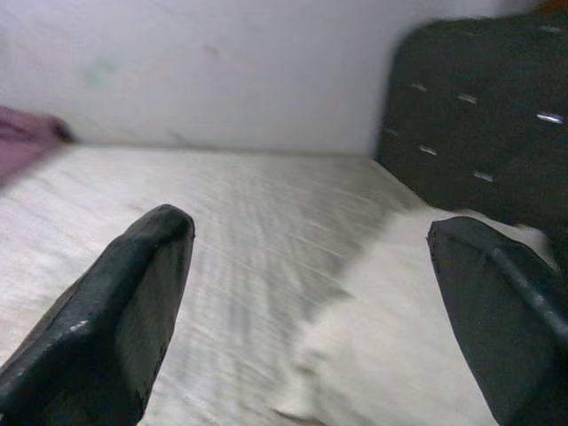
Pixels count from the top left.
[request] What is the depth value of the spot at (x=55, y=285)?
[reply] about 66.5 centimetres
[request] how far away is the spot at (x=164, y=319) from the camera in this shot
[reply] about 8.2 centimetres
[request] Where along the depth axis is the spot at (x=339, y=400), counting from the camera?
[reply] about 44.1 centimetres
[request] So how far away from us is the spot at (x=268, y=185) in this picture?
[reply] about 118.0 centimetres
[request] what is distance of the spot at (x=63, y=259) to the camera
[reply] about 73.6 centimetres
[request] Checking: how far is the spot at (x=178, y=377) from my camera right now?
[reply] about 51.2 centimetres
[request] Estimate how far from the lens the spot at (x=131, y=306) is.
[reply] about 6.3 centimetres
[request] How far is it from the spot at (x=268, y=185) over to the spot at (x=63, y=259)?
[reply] about 62.4 centimetres
